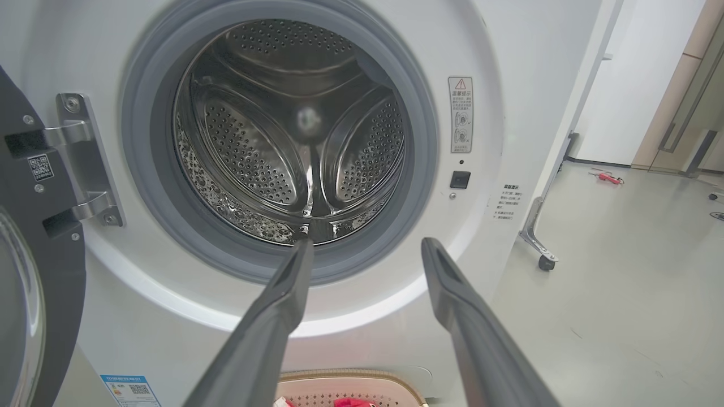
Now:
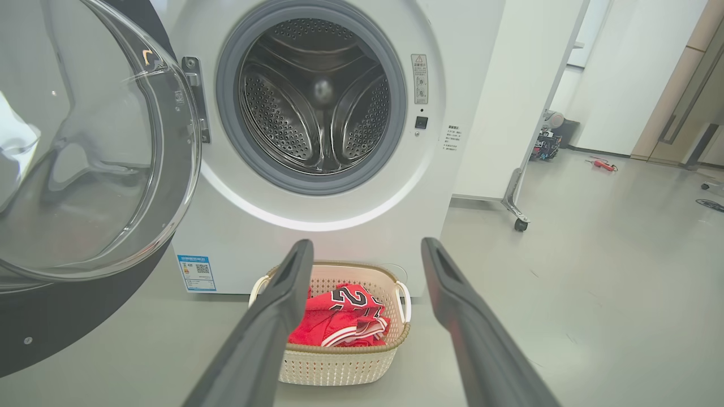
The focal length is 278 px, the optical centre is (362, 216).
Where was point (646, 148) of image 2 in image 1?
[647, 157]
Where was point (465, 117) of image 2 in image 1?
[529, 172]
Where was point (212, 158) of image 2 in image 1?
[129, 243]
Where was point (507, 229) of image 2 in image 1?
[529, 268]
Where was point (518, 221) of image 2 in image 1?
[543, 259]
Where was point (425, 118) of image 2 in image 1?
[466, 174]
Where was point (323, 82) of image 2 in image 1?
[309, 110]
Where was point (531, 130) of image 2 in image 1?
[553, 153]
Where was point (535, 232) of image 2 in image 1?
[563, 271]
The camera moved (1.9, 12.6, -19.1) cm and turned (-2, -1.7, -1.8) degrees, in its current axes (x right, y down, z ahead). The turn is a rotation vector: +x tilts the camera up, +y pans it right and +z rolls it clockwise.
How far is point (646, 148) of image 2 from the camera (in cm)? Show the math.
In image 1: (647, 157)
Lens distortion: too large to triangulate
Depth ≈ 285.9 cm
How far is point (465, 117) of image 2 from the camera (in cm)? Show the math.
In image 1: (529, 172)
Lens distortion: small
With the camera's turn undone = (529, 172) rotated by (2, 1.7, 1.8) degrees = (543, 167)
Disparity in x = 543 - 465 = 78 px
Pixels from centre = 543 - 362 = 181 px
Depth = (focal length * move right - pixels from centre * move ahead) / disparity = (278 * 1.9 - 181 * (-19.1)) / 78 = (528.2 - (-3457.1)) / 78 = 3985.3 / 78 = 51.1 cm
